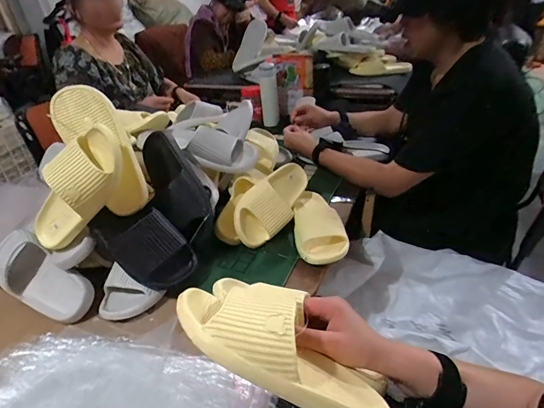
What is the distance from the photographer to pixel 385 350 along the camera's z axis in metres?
0.408

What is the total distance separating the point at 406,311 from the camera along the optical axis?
876mm

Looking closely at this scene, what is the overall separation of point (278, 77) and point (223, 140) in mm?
751

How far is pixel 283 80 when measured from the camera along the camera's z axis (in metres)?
1.517

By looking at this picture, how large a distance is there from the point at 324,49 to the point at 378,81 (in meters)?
0.367

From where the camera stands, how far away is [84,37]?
1.375m

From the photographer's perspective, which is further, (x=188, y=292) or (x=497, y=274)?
(x=497, y=274)

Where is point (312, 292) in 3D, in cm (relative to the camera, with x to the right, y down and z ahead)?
(7.3, 15.9, 63.0)

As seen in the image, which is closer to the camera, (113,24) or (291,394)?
(291,394)

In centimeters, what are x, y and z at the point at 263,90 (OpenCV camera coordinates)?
(-3.6, -48.4, 149.3)

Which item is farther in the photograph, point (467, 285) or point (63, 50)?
point (63, 50)

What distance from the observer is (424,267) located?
1.012 metres

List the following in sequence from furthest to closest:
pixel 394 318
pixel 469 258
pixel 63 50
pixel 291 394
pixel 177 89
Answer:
pixel 177 89 > pixel 63 50 > pixel 469 258 > pixel 394 318 > pixel 291 394

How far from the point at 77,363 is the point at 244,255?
336 mm

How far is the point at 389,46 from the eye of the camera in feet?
7.037

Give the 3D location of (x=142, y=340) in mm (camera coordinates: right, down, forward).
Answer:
(-213, 223, 574)

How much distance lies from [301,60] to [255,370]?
140.7 centimetres

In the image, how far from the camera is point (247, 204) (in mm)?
755

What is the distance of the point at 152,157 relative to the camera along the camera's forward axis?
77.0 cm

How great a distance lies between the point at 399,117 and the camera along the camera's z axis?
52.92 inches

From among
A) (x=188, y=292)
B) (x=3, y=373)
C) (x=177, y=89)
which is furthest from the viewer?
(x=177, y=89)

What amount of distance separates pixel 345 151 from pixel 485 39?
0.468m

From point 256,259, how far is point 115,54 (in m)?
1.275
